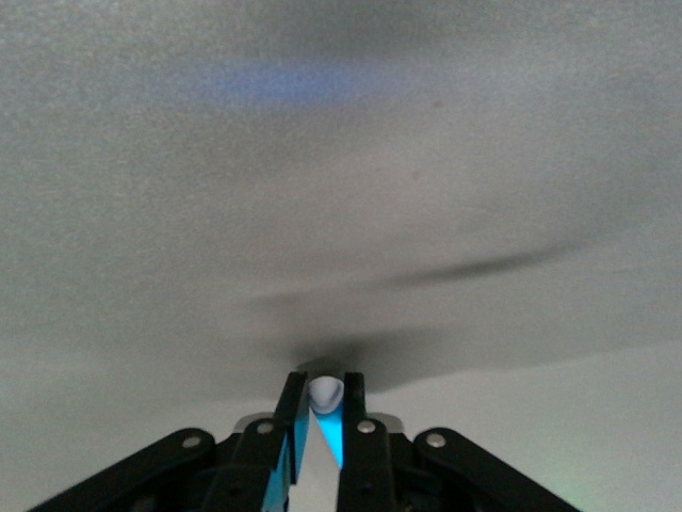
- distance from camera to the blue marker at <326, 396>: 15 cm
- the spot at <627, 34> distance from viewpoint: 9 cm
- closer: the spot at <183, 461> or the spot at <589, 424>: the spot at <183, 461>
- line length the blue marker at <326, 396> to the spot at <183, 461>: 6 cm
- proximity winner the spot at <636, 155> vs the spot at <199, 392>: the spot at <636, 155>
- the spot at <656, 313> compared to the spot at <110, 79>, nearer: the spot at <110, 79>
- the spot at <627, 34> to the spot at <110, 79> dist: 11 cm
